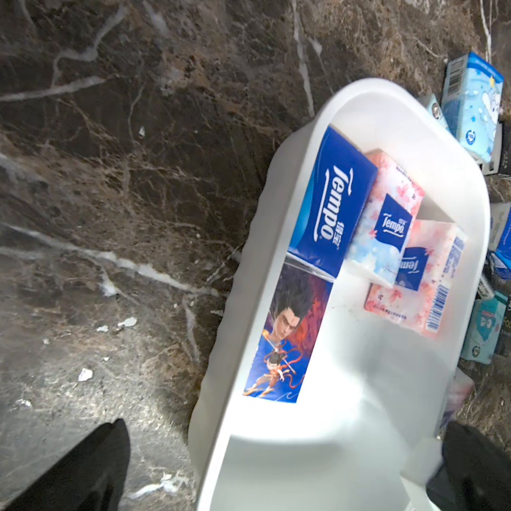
The storage box @ (x=477, y=196) is located 193 mm from the end effector's fingertips.
From the wrist cam's viewpoint, getting the tool on the blue Tempo pack @ (x=331, y=200) means going up.
The cartoon-figure pack @ (x=284, y=335) is at a depth of 175 mm.
